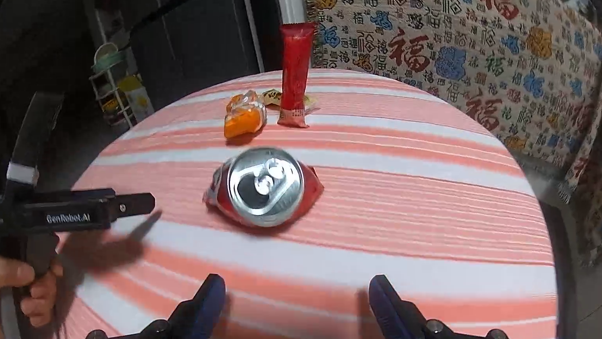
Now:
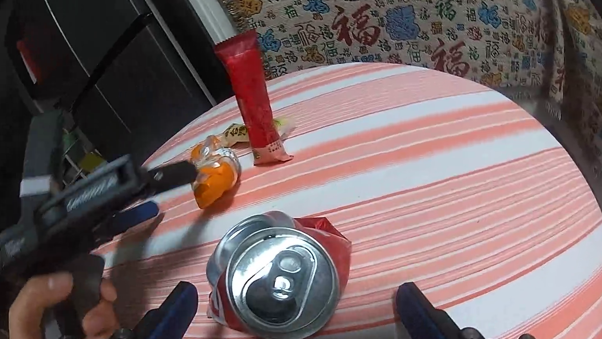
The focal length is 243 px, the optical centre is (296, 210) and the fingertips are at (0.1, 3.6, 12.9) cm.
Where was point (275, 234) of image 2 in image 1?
[273, 153]
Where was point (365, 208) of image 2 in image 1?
[344, 172]
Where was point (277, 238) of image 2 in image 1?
[273, 155]
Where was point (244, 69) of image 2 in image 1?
[296, 49]
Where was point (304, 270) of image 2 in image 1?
[283, 179]
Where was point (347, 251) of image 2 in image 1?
[317, 189]
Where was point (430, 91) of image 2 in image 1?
[439, 119]
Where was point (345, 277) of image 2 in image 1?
[309, 204]
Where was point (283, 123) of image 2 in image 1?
[311, 100]
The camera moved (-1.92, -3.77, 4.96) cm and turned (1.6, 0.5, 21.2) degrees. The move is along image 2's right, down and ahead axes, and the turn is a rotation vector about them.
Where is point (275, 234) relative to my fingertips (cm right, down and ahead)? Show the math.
Same point in image 1: (273, 153)
Lens distortion: small
Without the rotation = (273, 153) rotated by (-1.6, -0.5, -21.2) degrees = (253, 172)
Parallax in y = 172 - 234 = -62 px
Pixels from centre = 172 - 210 = -38 px
Depth = (focal length × move down - pixels from centre × move ahead) / parallax = (243 × (-3.77) - (-38) × 4.96) / (-62) = (-916.11 - (-188.48)) / (-62) = -727.63 / (-62) = 11.7 cm
Right of the camera = (x - centre x) × depth / focal length = (275 - 296) × 11.7 / 243 = -1.0 cm
Down from the camera = (y - centre y) × depth / focal length = (234 - 210) × 11.7 / 243 = 1.2 cm
From the fingertips = (right, down, depth) - fingertips = (-1.0, 1.2, 11.7) - (0.1, 3.6, 12.9) = (-1.1, -2.4, -1.2) cm
Between the fingers? no
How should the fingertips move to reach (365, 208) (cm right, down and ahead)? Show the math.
Same point in image 1: (344, 172)
Lens distortion: small
Without the rotation = (344, 172) rotated by (-1.6, -0.5, -21.2) degrees = (326, 165)
Parallax in y = 165 - 208 = -43 px
Pixels from centre = 165 - 210 = -45 px
Depth = (focal length × move down - pixels from centre × move ahead) / parallax = (243 × (-3.77) - (-45) × 4.96) / (-43) = (-916.11 - (-223.2)) / (-43) = -692.91 / (-43) = 16.1 cm
Right of the camera = (x - centre x) × depth / focal length = (365 - 296) × 16.1 / 243 = 4.6 cm
Down from the camera = (y - centre y) × depth / focal length = (208 - 210) × 16.1 / 243 = -0.1 cm
From the fingertips = (right, down, depth) - fingertips = (4.6, -0.1, 16.1) - (0.1, 3.6, 12.9) = (4.5, -3.7, 3.2) cm
Between the fingers? no
